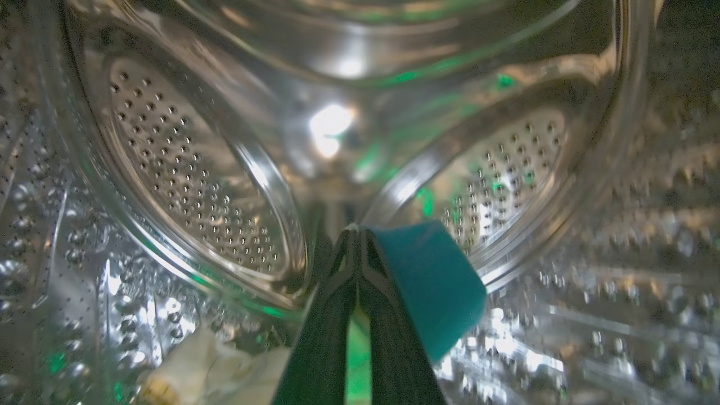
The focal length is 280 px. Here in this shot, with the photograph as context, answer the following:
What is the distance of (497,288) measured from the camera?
10.85 inches

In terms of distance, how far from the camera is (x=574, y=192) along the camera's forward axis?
237 millimetres
